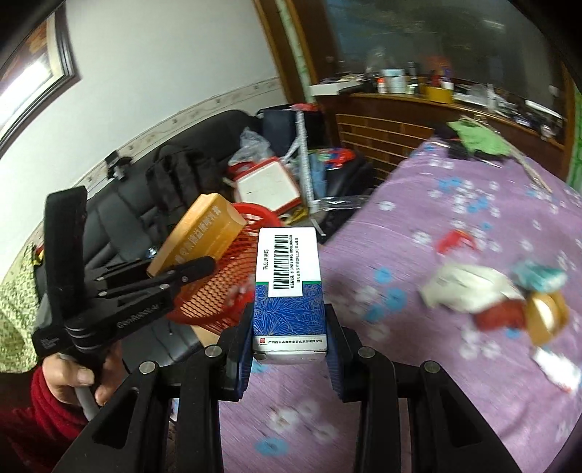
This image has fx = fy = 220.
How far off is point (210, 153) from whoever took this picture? 1023 mm
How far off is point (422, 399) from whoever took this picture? 53 mm
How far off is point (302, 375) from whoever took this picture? 181 mm
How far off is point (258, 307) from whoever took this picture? 106 mm
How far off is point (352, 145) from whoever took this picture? 1032 mm
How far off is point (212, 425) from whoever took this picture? 45 mm
